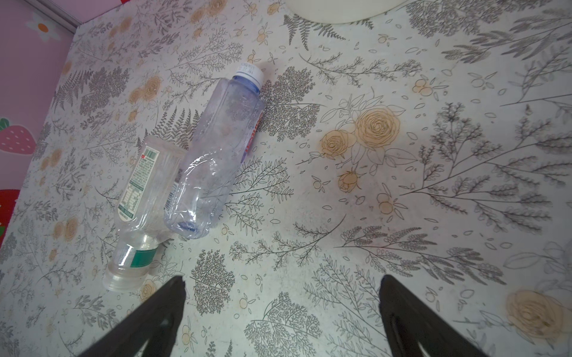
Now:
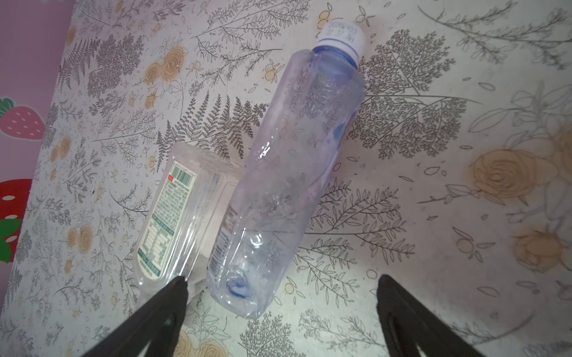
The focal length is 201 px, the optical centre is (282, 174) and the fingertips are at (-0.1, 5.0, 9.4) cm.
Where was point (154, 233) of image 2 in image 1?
[130, 191]
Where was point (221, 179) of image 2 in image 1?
[177, 157]
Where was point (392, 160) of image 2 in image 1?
[284, 141]
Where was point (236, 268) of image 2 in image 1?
[185, 208]
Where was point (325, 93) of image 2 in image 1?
[237, 102]
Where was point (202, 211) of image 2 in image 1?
[162, 175]
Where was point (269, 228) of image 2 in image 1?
[205, 182]
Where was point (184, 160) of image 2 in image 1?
[152, 145]
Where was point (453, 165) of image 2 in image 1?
[313, 141]
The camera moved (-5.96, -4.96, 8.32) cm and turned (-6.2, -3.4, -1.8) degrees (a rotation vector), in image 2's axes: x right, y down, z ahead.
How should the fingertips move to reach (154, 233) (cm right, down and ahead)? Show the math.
In image 1: (130, 191)
Lens distortion: small
With the camera's turn undone = (130, 191) rotated by (6.2, 3.4, 1.8) degrees = (148, 165)
Shift in y = 165 − 233 = -68 px
Pixels from centre = 165 − 174 = -9 px
Depth = (focal length × move down − pixels from centre × move ahead) ÷ shift = (201 × (-4.96) − (-9) × 8.32) ÷ (-68) = (-996.96 − (-74.88)) ÷ (-68) = -922.08 ÷ (-68) = 13.6 cm
Right of the camera ≈ -8.7 cm
Down from the camera ≈ 3.8 cm
From the fingertips = (right, down, depth) − fingertips = (-8.7, 3.8, 13.6) − (-0.1, 5.0, 9.4) = (-8.6, -1.2, 4.2) cm
Between the fingers? no
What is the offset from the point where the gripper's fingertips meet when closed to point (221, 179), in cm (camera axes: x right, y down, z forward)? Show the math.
In image 1: (177, 157)
Lens distortion: small
With the camera's turn undone = (177, 157) rotated by (6.2, 3.4, 1.8) degrees = (191, 133)
Shift in y = 133 − 179 = -46 px
Pixels from centre = 133 − 174 = -41 px
Depth = (focal length × move down − pixels from centre × move ahead) ÷ shift = (201 × (-4.96) − (-41) × 8.32) ÷ (-46) = (-996.96 − (-341.12)) ÷ (-46) = -655.84 ÷ (-46) = 14.3 cm
Right of the camera = (x − centre x) × depth ÷ focal length = (221 − 282) × 14.3 ÷ 201 = -4.3 cm
Down from the camera = (y − centre y) × depth ÷ focal length = (179 − 174) × 14.3 ÷ 201 = 0.4 cm
From the fingertips = (right, down, depth) − fingertips = (-4.3, 0.4, 14.3) − (-0.1, 5.0, 9.4) = (-4.2, -4.6, 4.9) cm
Between the fingers? no
